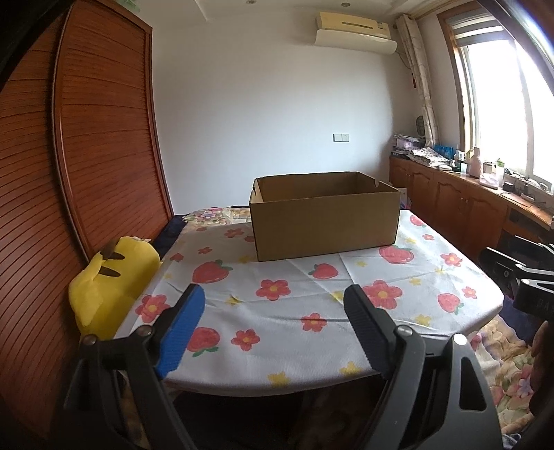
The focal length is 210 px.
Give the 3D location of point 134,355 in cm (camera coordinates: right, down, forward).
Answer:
(-4.9, 4.4, 5.2)

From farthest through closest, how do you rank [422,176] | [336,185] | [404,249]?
[422,176] > [336,185] > [404,249]

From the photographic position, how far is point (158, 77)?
156.7 centimetres

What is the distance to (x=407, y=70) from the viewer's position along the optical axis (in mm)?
1574

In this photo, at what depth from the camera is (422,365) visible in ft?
0.150

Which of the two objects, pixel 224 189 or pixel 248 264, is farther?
pixel 224 189

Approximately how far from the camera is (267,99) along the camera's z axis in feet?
5.897

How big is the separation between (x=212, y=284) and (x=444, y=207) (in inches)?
70.12

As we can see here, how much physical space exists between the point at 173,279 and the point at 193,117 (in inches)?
78.74

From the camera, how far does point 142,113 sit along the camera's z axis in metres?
0.868

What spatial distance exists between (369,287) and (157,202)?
115.4 centimetres

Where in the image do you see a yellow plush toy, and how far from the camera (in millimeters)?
(111, 277), 493 millimeters

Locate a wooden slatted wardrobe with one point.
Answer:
(87, 138)

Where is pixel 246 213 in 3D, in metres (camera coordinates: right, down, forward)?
(-0.187, -0.108, 1.375)

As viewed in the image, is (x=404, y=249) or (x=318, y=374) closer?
(x=318, y=374)

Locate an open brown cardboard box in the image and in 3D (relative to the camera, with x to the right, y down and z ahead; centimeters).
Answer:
[325,222], at (9.4, -1.5, 39.1)

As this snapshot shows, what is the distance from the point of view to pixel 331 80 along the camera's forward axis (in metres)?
1.710

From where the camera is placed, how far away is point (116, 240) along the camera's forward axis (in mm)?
578

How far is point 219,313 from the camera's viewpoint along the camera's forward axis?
299mm

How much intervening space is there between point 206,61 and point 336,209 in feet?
7.185
